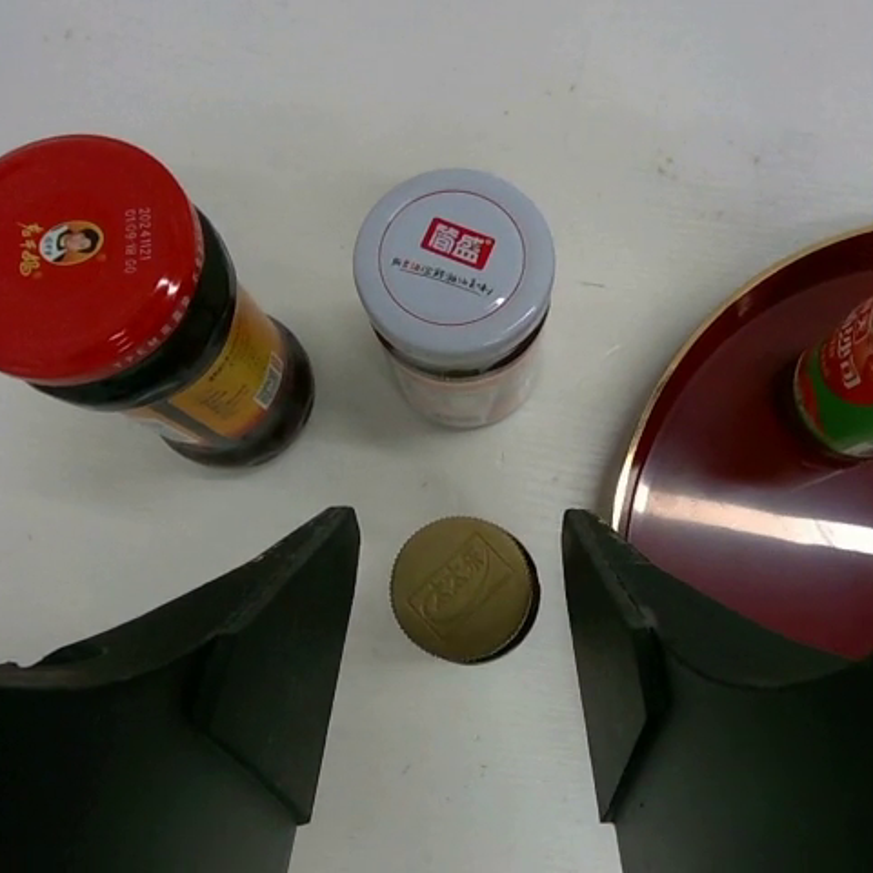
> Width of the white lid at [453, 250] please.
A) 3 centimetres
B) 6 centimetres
B
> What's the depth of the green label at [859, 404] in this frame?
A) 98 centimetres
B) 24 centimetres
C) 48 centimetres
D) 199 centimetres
B
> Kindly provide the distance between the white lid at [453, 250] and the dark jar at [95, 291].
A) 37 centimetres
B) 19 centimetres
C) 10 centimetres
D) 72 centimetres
C
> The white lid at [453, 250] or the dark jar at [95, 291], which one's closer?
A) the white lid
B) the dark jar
B
